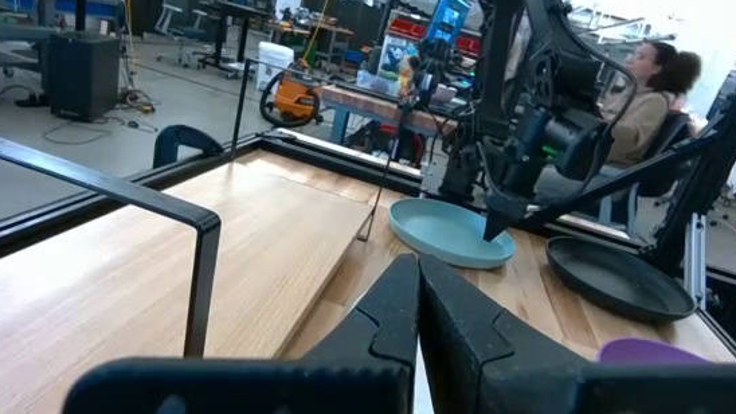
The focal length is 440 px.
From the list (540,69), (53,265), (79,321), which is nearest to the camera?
(79,321)

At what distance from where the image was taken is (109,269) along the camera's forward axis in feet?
1.068

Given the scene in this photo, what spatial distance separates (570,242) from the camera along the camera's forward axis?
68.2 centimetres

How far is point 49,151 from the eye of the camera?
2.698 m

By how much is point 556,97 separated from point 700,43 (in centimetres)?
506.5

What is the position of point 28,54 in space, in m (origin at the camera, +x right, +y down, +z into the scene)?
(-2.724, -1.227, 3.520)

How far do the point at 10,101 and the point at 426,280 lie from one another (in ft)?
14.043

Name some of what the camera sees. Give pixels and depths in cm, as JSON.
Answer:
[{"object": "table", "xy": [433, 296], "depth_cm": 8.2}]

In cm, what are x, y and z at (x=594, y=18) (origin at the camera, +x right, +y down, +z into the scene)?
(248.1, -206.9, 461.0)

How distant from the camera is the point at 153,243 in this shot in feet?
1.213

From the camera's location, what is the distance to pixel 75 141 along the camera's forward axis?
115.13 inches

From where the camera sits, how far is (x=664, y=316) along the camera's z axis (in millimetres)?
520

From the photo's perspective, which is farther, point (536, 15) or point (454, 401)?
point (536, 15)

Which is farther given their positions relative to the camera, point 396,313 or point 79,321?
point 79,321

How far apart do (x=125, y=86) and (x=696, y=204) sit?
14.936 ft

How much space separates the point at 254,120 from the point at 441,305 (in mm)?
4585

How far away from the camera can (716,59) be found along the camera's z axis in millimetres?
4173

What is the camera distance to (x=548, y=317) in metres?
0.492
